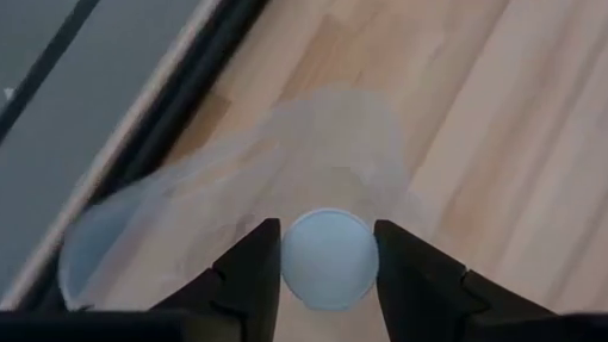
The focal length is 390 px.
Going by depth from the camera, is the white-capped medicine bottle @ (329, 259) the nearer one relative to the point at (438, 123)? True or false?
true
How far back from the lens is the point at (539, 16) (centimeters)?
22.5 cm
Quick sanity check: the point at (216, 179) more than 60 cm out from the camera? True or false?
false
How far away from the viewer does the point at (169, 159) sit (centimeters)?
23.5 cm
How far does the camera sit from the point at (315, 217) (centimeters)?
10.5 cm
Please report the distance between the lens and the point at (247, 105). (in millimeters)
236 mm
